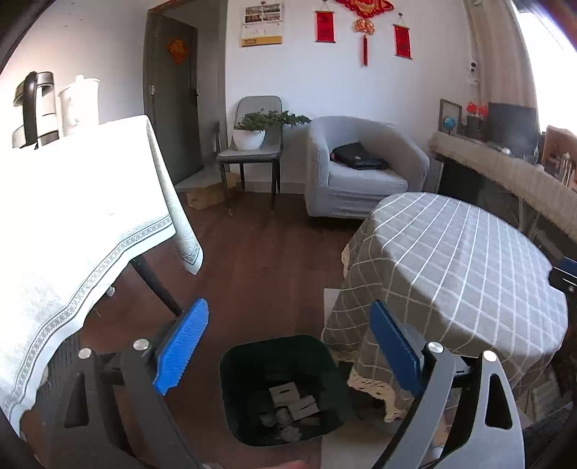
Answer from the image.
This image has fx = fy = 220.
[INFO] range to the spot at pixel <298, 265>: 42 inches
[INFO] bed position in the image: bed not visible
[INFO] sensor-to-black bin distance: 21 inches
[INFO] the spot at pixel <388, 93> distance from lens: 52 inches
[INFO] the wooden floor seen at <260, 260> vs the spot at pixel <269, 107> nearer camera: the wooden floor seen at <260, 260>
